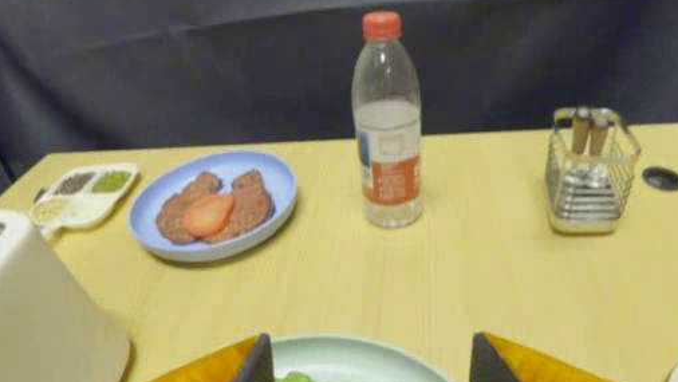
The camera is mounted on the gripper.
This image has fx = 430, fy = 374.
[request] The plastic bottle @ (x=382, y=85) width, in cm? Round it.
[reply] 6 cm
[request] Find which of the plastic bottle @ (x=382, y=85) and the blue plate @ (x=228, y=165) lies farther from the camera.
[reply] the blue plate
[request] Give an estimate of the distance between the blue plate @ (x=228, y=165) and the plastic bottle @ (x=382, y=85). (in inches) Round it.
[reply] 12 in
